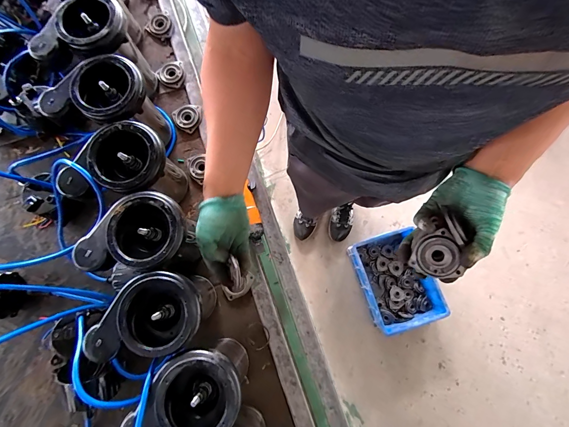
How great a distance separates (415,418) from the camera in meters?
1.226

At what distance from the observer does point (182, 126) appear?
25.62 inches

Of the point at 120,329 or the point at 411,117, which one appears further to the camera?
the point at 120,329

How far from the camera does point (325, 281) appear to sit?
134.6 cm

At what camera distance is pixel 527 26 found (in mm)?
193

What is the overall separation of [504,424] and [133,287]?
5.296 feet

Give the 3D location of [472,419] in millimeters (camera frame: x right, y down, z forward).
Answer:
(800, 876, 1232)

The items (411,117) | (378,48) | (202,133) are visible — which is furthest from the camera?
(202,133)

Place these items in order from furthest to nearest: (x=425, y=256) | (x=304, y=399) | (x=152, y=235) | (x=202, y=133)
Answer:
(x=202, y=133) > (x=304, y=399) > (x=152, y=235) > (x=425, y=256)

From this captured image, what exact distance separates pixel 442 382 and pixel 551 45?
145.2 cm

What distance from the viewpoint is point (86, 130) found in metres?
0.647

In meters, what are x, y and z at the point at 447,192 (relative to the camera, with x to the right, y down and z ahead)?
(0.233, -0.030, 0.413)

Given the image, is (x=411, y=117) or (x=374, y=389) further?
(x=374, y=389)

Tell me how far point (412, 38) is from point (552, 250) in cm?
169.1

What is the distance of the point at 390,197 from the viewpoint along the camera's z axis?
0.510 m

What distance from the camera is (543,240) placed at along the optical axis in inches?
55.18

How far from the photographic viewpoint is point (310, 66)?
10.23 inches

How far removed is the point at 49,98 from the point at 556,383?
1961mm

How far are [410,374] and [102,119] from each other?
1.445 metres

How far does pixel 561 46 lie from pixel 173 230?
45.2cm

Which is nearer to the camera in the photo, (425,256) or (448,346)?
(425,256)

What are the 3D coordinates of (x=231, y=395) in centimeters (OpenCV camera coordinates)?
(-7.2, 24.7, 39.4)

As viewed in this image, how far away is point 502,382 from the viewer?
125.4 centimetres
